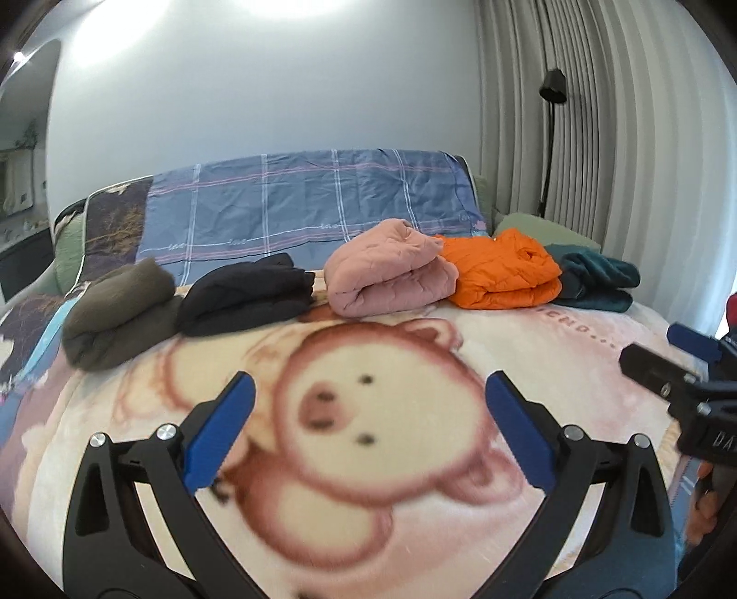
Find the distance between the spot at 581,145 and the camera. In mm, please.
857
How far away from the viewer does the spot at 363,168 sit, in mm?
1170
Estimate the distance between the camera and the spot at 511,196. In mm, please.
1412
